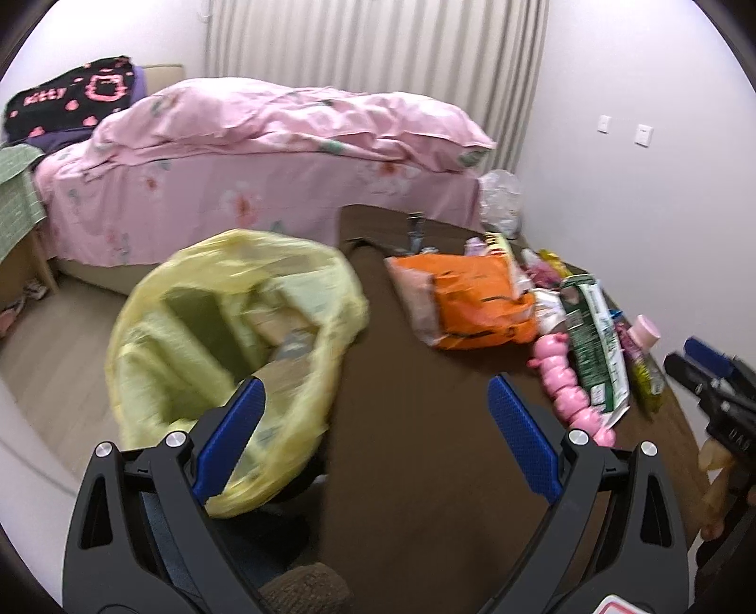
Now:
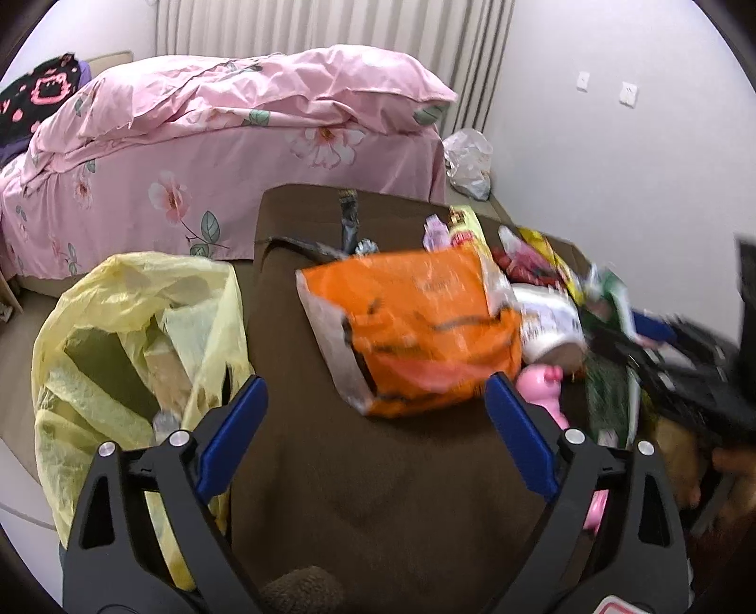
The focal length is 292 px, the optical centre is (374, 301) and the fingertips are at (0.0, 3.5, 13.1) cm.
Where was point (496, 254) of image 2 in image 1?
[520, 267]
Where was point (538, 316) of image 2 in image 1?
[550, 308]
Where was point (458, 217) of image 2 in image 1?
[491, 240]
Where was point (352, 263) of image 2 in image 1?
[423, 257]
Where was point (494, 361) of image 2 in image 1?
[519, 326]
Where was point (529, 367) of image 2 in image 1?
[543, 336]
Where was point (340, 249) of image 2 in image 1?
[410, 251]
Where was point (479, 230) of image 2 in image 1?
[508, 248]
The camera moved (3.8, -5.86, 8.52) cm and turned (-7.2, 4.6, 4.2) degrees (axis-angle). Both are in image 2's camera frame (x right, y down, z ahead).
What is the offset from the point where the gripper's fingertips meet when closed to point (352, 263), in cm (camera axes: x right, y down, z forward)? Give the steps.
In image 1: (423, 257)
Lens distortion: small
With the camera's turn undone = (423, 257) rotated by (7.2, -4.6, -4.2) degrees = (395, 216)
Parallax in y = 216 − 263 = -47 px
Pixels from centre = 216 − 301 = -85 px
Depth = (focal length × move down − pixels from centre × move ahead) ÷ parallax = (292 × (-5.86) − (-85) × 8.52) ÷ (-47) = (-1711.12 − (-724.2)) ÷ (-47) = -986.92 ÷ (-47) = 21.0 cm
Right of the camera = (x − centre x) × depth ÷ focal length = (352 − 374) × 21.0 ÷ 292 = -1.6 cm
Down from the camera = (y − centre y) × depth ÷ focal length = (263 − 301) × 21.0 ÷ 292 = -2.7 cm
Offset = (right, down, depth) − fingertips = (-1.6, -2.7, 21.0) − (0.0, 3.5, 13.1) = (-1.6, -6.2, 7.9) cm
Is that point where the fingertips would close? no
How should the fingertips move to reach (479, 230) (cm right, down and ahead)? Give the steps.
In image 1: (508, 248)
Lens distortion: small
With the camera's turn undone = (508, 248) rotated by (7.2, -4.6, -4.2) degrees = (479, 202)
Parallax in y = 202 − 230 = -28 px
Pixels from centre = 202 − 301 = -99 px
Depth = (focal length × move down − pixels from centre × move ahead) ÷ parallax = (292 × (-5.86) − (-99) × 8.52) ÷ (-28) = (-1711.12 − (-843.48)) ÷ (-28) = -867.64 ÷ (-28) = 31.0 cm
Right of the camera ≈ 12.0 cm
Down from the camera ≈ -8.1 cm
Offset = (right, down, depth) − fingertips = (12.0, -8.1, 31.0) − (0.0, 3.5, 13.1) = (12.0, -11.6, 17.9) cm
Is that point where the fingertips would close? no
